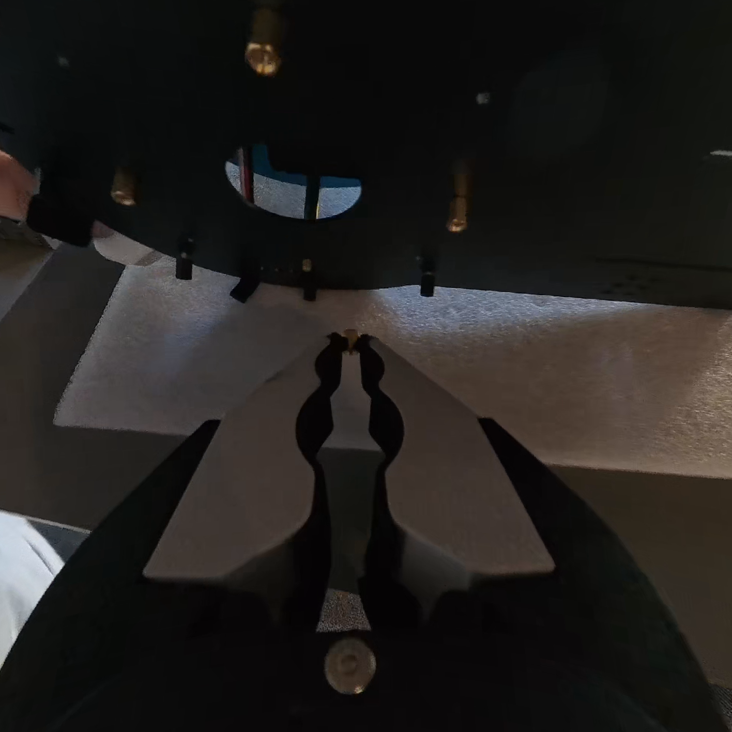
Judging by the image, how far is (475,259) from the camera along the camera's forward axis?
0.539ft

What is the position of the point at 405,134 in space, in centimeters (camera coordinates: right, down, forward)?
(0.9, -5.6, 10.3)

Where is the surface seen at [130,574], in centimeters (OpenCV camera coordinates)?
(-3.6, 3.2, 6.3)

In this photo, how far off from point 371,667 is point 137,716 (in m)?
0.027

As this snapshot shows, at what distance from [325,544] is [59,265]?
195 mm

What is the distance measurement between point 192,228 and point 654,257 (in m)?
0.170

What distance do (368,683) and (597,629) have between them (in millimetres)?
33

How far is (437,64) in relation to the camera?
8.5cm

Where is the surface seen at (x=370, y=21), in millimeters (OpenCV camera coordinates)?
(1, -62, 77)

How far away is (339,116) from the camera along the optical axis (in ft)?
0.323

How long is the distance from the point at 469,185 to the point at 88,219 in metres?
0.152

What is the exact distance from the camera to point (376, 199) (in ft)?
0.426

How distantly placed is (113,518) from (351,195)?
0.431 ft

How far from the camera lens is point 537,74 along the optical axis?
0.086 meters

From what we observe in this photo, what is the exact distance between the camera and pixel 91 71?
90mm

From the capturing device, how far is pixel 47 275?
20.8 cm

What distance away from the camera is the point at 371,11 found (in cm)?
7.5

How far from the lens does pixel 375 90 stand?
0.091 meters
